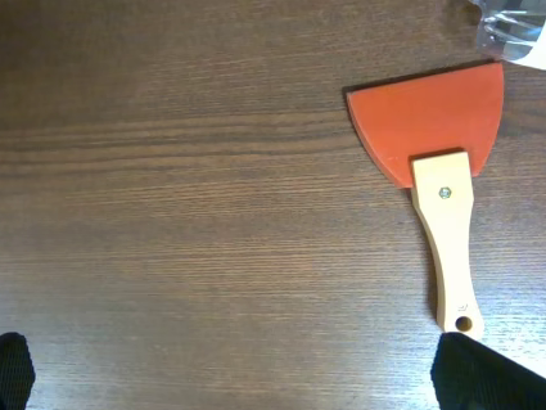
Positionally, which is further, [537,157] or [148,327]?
[148,327]

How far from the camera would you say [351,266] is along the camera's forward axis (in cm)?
30.8

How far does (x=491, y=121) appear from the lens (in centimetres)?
28.7

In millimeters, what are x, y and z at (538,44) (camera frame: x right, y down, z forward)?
(154, -94, 260)

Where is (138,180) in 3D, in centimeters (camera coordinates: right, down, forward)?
(-10.3, -1.9, 30.9)

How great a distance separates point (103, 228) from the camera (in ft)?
1.029

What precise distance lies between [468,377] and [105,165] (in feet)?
0.939

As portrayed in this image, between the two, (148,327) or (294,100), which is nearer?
(294,100)

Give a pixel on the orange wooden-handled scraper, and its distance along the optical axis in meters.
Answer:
[440,165], 0.284 meters

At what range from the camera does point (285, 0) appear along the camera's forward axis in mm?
293

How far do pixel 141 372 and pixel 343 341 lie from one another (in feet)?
0.523

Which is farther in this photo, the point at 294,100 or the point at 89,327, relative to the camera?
the point at 89,327

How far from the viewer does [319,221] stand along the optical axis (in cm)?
30.6

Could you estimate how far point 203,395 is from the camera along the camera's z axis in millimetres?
322

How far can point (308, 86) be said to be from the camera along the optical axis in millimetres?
298

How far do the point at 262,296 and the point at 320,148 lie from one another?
11.6 cm

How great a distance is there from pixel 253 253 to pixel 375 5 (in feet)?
0.631

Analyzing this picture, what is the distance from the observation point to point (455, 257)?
291 mm
